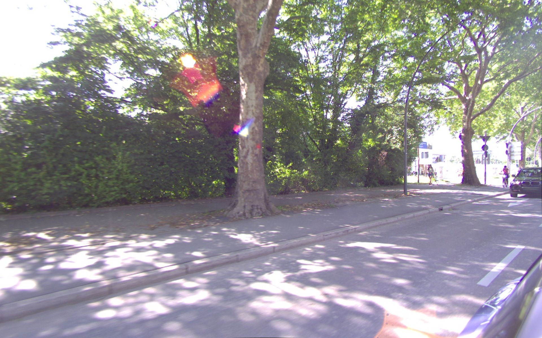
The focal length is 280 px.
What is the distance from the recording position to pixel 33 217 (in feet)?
24.5

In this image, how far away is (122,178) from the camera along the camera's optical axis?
29.5 feet

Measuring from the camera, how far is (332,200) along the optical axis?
38.3ft

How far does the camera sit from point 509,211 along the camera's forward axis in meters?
10.1

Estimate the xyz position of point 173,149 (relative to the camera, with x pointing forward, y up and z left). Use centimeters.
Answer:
(984, 57, 328)

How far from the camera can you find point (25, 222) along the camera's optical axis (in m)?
6.86

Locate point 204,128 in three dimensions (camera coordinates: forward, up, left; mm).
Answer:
(12660, 1631, 2854)

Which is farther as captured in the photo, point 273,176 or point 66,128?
point 273,176

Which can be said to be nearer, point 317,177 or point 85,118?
point 85,118

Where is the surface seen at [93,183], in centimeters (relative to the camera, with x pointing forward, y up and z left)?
(848, -52, 526)

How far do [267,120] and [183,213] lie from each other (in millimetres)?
7068

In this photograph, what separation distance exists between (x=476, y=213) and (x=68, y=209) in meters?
13.3

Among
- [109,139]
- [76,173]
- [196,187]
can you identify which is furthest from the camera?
[196,187]

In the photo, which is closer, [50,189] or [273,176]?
[50,189]

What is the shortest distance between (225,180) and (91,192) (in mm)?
4804

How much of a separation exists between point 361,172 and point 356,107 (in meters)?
4.13

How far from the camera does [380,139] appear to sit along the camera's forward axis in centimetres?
2159

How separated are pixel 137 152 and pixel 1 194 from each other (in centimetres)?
345

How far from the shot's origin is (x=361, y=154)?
19255 millimetres

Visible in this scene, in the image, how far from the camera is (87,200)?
852 cm

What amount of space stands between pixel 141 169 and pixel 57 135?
2412mm

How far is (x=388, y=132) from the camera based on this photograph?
71.8 ft

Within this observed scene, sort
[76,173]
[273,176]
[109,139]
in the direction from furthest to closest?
[273,176], [109,139], [76,173]
